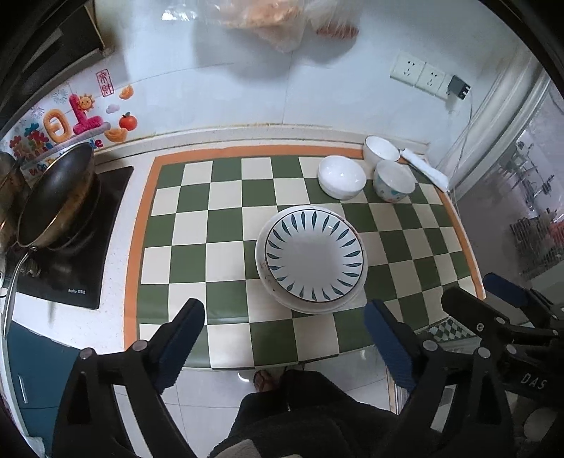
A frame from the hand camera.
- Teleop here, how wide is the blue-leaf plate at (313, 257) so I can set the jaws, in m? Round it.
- About 0.21m across.
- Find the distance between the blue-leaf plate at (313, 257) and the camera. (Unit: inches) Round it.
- Roughly 16in from the viewpoint.
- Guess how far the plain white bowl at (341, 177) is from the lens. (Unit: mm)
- Maybe 476mm.
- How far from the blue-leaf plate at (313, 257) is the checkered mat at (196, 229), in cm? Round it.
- Looks like 24cm.
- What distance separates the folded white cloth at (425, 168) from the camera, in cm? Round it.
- About 58cm.
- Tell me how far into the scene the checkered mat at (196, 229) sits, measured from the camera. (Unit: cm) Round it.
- I'd say 43cm.
